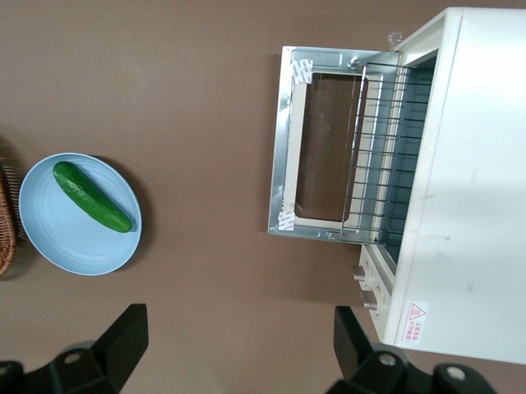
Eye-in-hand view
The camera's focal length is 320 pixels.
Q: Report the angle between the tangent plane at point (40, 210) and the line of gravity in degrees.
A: 69°.
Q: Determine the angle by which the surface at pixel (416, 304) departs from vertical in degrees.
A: 88°.
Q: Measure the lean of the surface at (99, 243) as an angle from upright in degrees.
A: 89°.
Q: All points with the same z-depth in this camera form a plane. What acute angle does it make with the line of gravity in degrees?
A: 75°.
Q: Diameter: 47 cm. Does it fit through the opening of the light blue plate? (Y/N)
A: N.
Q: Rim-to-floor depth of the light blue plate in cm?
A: 2 cm.
